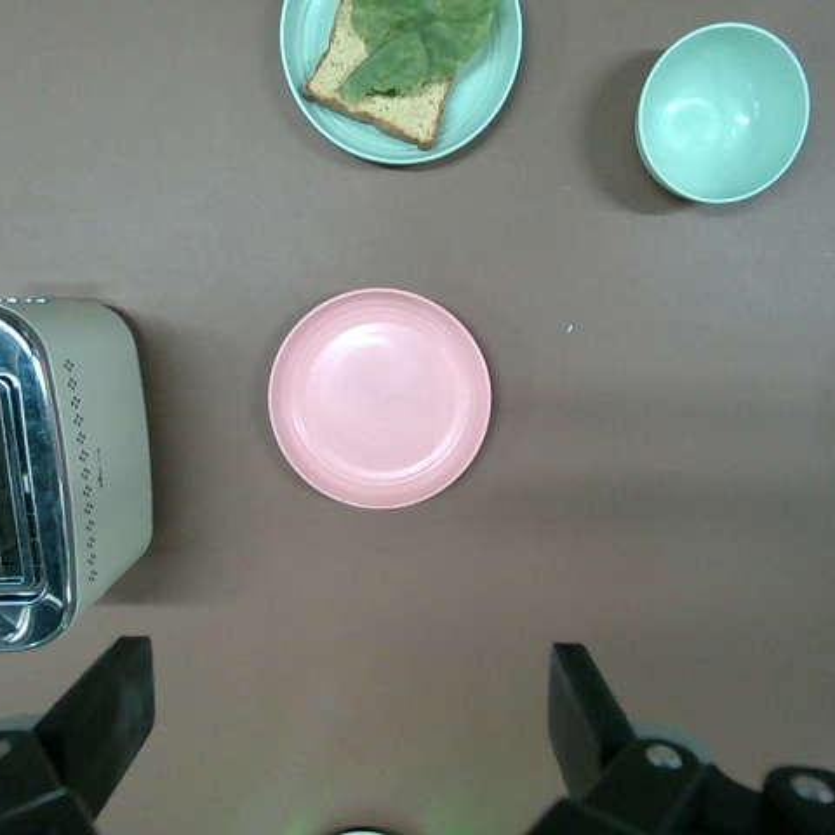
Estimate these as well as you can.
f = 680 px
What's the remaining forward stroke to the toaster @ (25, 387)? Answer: About 28.8 cm
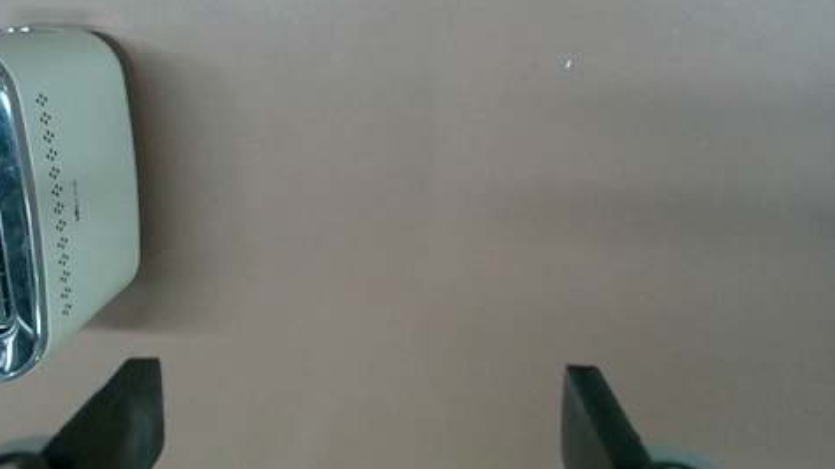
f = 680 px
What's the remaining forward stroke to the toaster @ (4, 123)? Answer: About 28.6 cm
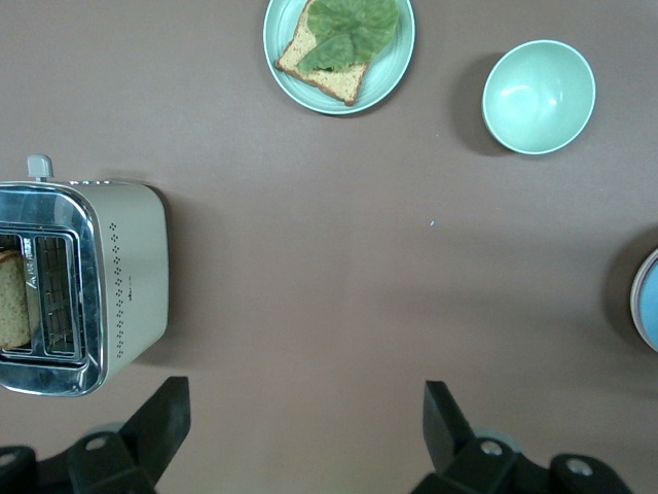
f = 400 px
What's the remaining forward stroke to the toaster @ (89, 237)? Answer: About 26.8 cm
